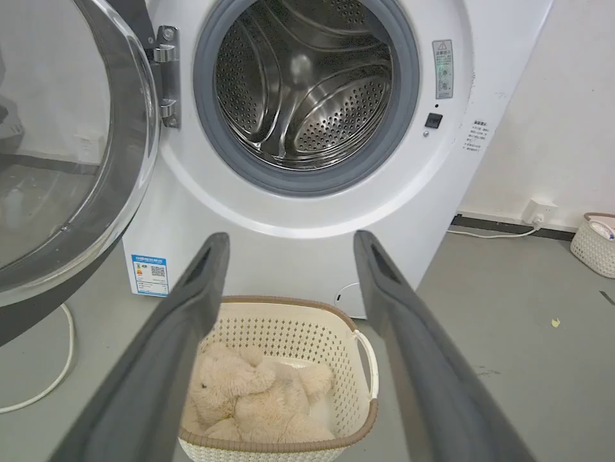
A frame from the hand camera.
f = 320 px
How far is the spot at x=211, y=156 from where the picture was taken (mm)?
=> 512mm
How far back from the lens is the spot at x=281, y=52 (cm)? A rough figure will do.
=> 74cm
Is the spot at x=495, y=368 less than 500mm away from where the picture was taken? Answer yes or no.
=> No
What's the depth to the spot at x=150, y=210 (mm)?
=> 543mm
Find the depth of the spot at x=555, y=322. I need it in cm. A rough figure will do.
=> 87cm
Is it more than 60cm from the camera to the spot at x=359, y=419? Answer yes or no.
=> No
